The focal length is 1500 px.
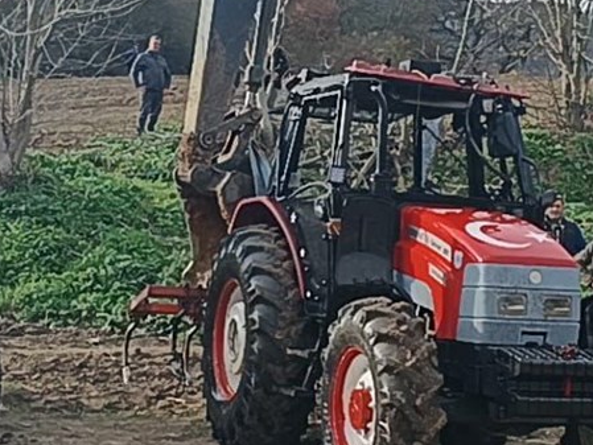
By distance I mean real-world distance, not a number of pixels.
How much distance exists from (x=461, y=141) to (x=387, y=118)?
1.88 feet

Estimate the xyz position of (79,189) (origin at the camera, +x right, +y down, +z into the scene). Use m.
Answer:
(-2.76, -0.42, 19.13)

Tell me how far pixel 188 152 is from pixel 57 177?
9576 mm

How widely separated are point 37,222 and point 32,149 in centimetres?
377

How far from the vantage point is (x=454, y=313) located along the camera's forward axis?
7.60 metres

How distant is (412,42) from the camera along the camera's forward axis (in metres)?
29.4

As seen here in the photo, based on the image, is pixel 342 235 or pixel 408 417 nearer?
pixel 408 417

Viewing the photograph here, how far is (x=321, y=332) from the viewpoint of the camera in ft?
28.1

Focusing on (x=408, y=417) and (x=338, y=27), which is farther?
(x=338, y=27)

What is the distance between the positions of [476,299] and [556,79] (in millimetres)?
17380

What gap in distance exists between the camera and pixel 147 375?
1246 centimetres

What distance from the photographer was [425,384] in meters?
6.93

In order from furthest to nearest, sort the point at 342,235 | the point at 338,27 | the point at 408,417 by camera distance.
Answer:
the point at 338,27 → the point at 342,235 → the point at 408,417

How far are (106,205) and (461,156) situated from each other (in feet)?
34.5

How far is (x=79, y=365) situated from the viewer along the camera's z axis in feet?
42.4

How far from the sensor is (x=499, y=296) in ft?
24.6

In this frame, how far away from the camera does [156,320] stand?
15220 millimetres

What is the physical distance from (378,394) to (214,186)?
3518 mm

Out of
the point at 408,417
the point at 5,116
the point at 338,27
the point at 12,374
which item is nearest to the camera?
the point at 408,417

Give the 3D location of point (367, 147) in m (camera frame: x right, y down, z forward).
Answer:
(0.40, -0.42, 8.42)

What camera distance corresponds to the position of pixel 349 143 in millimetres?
8284

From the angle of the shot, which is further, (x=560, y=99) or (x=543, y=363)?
(x=560, y=99)

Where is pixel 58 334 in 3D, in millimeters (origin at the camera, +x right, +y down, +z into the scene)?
(-2389, 1128, 15114)
